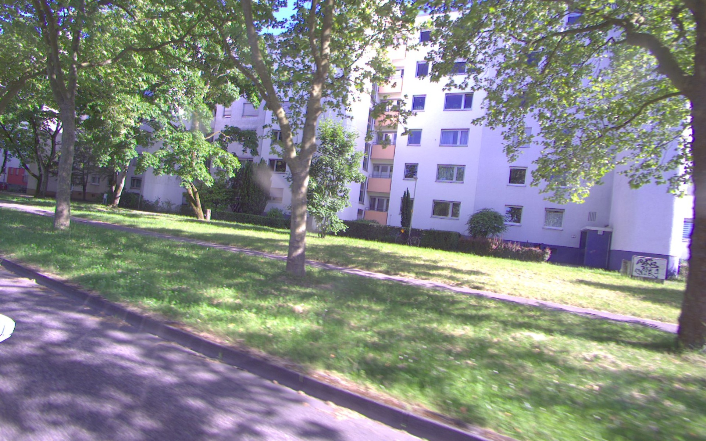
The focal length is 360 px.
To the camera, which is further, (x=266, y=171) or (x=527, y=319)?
(x=266, y=171)

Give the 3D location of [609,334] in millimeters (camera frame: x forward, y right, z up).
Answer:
(6870, 4817, -1895)

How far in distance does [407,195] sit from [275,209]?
36.4ft

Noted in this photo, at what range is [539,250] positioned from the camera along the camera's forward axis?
2110cm

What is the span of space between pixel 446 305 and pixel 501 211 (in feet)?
69.4

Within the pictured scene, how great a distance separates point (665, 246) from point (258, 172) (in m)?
28.3

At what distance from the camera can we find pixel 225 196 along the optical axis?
32776 millimetres

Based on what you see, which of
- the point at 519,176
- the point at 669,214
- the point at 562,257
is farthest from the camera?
the point at 519,176

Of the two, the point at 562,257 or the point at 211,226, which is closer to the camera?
the point at 211,226

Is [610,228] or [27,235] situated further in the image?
[610,228]

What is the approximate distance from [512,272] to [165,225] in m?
17.2

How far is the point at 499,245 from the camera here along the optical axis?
21.9m

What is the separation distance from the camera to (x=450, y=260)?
16549 mm

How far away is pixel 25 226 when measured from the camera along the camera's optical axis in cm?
1107

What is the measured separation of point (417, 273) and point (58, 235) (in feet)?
35.7

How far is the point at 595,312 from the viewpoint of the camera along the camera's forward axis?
10.2m

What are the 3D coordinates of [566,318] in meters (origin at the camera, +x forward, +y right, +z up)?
(8.36, 4.87, -1.94)

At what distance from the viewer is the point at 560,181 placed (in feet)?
42.2

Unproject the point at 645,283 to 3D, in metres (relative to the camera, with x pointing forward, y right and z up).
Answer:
(14.94, 11.97, -2.09)

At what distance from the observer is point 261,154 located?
36.4 m

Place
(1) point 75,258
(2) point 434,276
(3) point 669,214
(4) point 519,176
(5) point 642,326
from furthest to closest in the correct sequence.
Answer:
1. (4) point 519,176
2. (3) point 669,214
3. (2) point 434,276
4. (5) point 642,326
5. (1) point 75,258

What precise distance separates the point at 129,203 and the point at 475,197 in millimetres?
33381

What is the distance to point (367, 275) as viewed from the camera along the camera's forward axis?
36.0 ft
